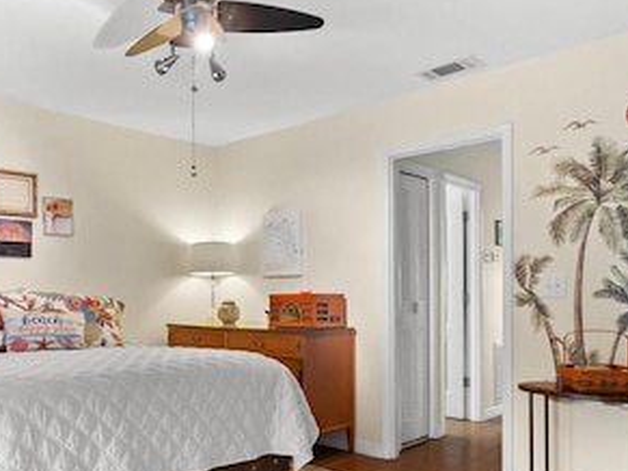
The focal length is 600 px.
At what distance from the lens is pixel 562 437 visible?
3.26 metres

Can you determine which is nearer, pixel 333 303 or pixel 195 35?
pixel 195 35

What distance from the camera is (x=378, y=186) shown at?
13.9 feet

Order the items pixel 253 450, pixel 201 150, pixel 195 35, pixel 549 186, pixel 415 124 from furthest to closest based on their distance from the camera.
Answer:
pixel 201 150 → pixel 415 124 → pixel 549 186 → pixel 253 450 → pixel 195 35

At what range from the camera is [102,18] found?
2874 millimetres

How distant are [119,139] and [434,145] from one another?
2422mm

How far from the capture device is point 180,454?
96.4 inches

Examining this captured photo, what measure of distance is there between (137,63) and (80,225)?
145 cm

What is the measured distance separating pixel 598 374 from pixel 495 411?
2666 mm

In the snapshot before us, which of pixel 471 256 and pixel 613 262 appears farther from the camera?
pixel 471 256

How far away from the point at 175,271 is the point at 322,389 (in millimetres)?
1759

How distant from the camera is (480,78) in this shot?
3.74 m

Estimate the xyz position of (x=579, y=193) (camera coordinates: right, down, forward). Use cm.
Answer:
(140, -21, 330)

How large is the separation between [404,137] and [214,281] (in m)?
2.17

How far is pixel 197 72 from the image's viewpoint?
12.0 ft

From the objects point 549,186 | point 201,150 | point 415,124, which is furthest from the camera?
point 201,150

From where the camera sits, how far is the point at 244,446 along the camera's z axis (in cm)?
272

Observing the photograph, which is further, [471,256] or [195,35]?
[471,256]

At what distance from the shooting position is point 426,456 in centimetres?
401

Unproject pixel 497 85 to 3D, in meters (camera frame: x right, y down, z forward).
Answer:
(1.06, -0.86, 3.67)

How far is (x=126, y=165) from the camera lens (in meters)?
4.71

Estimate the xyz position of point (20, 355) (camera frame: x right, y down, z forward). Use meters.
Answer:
(-1.59, 0.65, 3.10)

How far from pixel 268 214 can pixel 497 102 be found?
198cm
